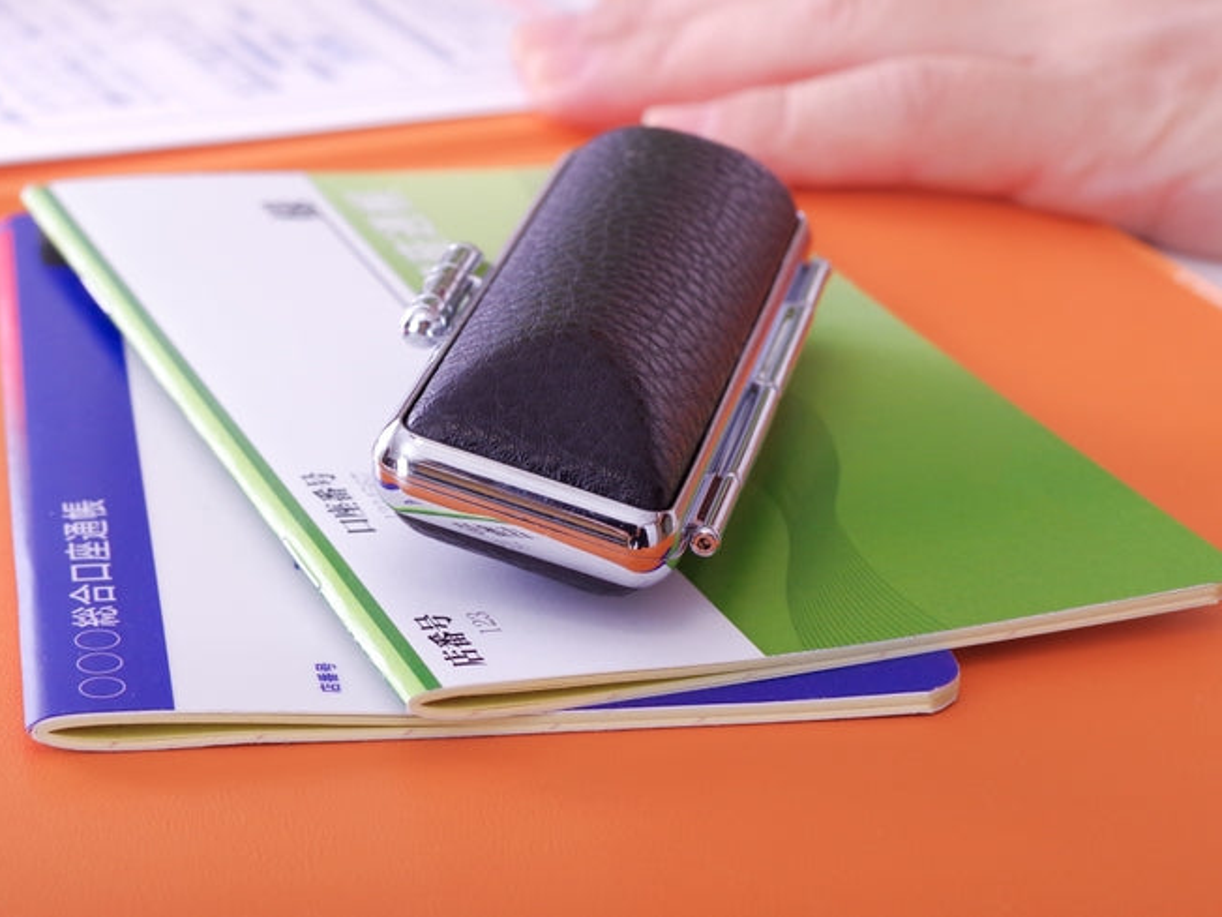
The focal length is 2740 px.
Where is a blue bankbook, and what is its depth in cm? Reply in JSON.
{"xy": [222, 576], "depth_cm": 28.0}
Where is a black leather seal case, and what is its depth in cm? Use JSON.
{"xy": [613, 364], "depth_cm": 26.7}
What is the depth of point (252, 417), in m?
0.295
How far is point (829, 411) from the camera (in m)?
0.307
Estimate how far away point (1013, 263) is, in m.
0.360
